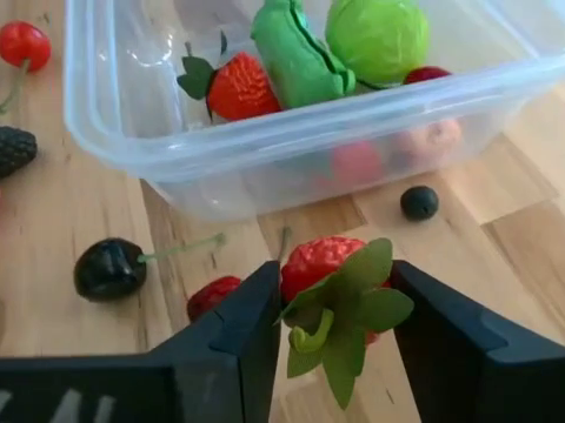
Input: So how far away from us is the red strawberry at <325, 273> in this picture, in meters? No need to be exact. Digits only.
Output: 0.10
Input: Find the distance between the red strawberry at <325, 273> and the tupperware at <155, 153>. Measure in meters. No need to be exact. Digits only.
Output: 0.05
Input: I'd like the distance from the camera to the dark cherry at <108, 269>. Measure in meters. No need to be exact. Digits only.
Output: 0.14
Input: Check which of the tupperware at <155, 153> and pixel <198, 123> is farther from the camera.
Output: pixel <198, 123>
